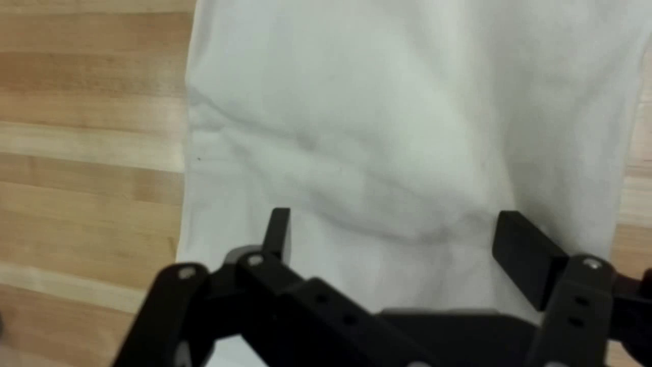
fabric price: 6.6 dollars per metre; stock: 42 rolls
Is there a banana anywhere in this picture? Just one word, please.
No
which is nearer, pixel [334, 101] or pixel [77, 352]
Pixel [334, 101].
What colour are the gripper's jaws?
The gripper's jaws are black.
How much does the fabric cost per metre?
The fabric costs 6.6 dollars per metre.
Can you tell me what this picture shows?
A pale, wrinkled cloth lies on a striped wooden surface, with a robot gripper's two jaws reaching in from the bottom edge.
